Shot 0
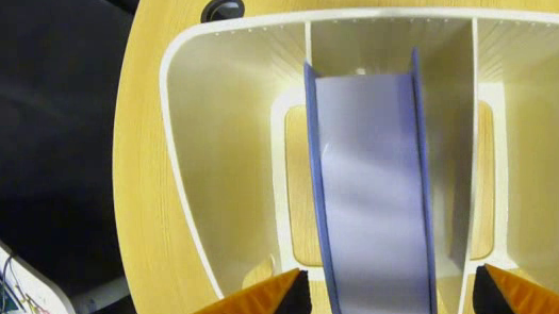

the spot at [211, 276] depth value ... 19.8cm.
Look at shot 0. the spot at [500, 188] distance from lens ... 26.9cm.
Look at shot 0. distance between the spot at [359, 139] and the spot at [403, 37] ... 9.5cm.
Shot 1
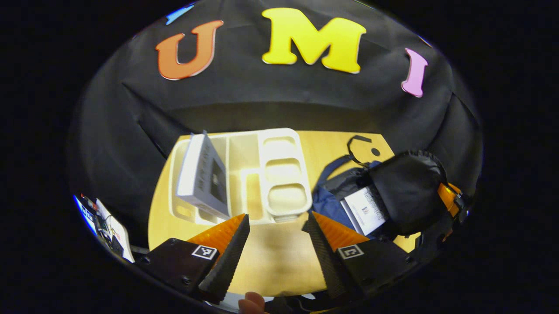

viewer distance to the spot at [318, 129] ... 61.6cm.
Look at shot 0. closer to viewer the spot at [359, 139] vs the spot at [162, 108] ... The spot at [359, 139].
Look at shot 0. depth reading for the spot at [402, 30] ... 14.3cm.
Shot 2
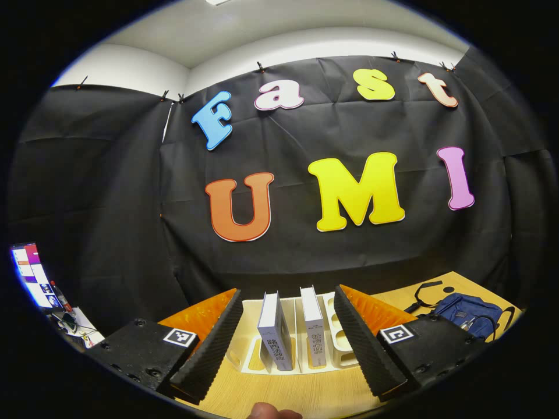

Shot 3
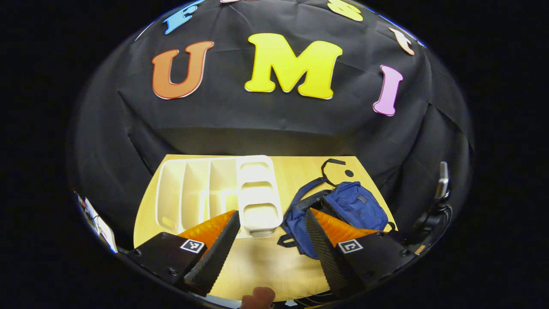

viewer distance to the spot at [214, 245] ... 6.2cm.
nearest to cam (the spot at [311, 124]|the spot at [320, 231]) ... The spot at [320, 231].
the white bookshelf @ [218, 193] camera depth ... 44.5cm.
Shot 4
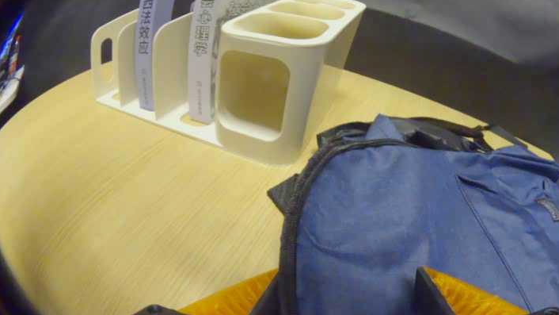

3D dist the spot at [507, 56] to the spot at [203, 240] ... 69.2cm.
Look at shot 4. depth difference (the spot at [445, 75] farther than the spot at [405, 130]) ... 21.4cm.
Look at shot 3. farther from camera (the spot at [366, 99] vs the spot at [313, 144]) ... The spot at [313, 144].
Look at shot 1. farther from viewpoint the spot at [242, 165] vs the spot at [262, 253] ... The spot at [242, 165].
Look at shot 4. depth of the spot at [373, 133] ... 28.3cm.
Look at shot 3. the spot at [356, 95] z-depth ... 43.7cm.
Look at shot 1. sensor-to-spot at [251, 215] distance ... 39.4cm.
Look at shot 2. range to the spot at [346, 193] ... 65.4cm.
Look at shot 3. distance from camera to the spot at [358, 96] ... 43.5cm.
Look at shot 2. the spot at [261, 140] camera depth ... 77.4cm.
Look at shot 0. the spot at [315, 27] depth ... 14.6cm.
